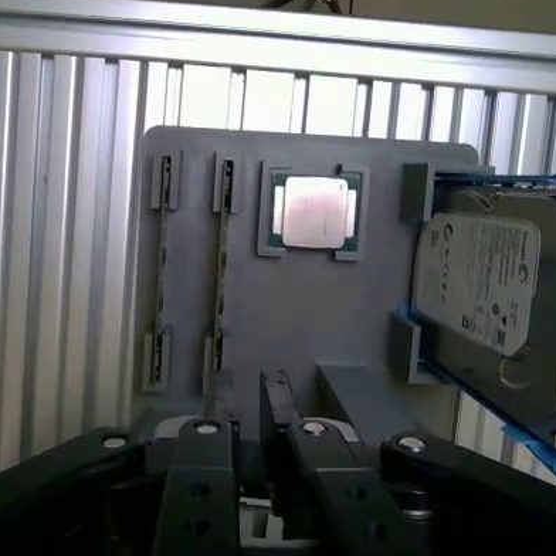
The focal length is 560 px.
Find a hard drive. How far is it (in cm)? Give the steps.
Pixel: (524, 328)
Endpoints: (509, 422), (532, 189)
Span in the image = sqrt((532 - 509)^2 + (422 - 189)^2) = 234 px
True span ≈ 10.1 cm
Depth = focal length * true span / span in the image = 560 * 10.1 / 234 = 24.2 cm
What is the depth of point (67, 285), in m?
0.358
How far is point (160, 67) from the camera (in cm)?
34.7
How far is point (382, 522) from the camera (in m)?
0.074
